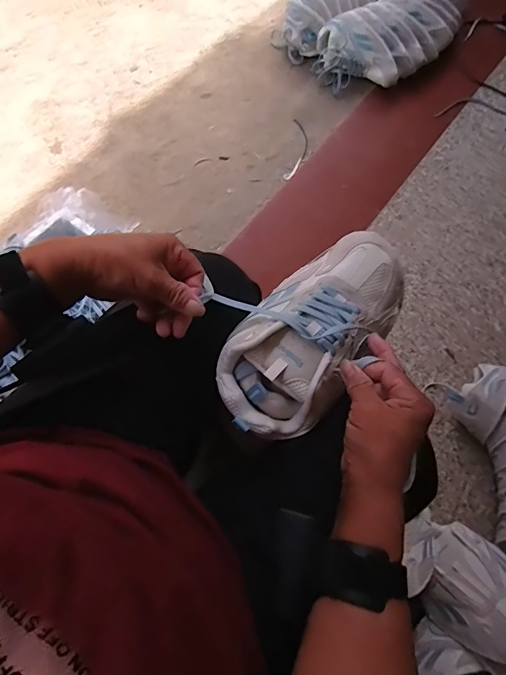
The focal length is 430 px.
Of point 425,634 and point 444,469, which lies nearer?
point 425,634

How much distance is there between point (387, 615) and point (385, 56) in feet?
3.763

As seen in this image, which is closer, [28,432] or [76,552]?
[76,552]

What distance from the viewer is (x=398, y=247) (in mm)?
970

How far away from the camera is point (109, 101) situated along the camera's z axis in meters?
1.087

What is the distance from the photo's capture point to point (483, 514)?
0.834 metres

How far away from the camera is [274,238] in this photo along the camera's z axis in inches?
36.82

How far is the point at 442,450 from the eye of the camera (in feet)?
2.862

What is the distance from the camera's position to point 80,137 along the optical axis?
1058mm

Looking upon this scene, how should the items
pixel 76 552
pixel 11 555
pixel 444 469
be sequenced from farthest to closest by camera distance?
pixel 444 469, pixel 76 552, pixel 11 555

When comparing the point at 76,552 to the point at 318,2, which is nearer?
the point at 76,552

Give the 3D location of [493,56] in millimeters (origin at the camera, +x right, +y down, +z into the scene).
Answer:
(653, -767, 1125)

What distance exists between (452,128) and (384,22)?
0.304 metres

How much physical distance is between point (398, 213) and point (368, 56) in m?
0.400

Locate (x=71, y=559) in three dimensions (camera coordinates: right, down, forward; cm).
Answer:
(-9.8, 11.9, 23.7)

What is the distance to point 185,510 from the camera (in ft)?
1.197

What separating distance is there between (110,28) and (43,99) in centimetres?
31.6

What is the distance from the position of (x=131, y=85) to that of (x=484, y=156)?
0.940m

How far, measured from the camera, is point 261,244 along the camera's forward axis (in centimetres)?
93.3

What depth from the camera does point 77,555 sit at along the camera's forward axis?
24.2 cm

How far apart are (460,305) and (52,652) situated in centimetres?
95.1

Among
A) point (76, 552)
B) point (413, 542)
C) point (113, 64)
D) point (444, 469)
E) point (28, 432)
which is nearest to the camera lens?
point (76, 552)

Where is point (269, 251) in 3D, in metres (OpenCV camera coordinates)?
(0.035, -0.193, 0.937)
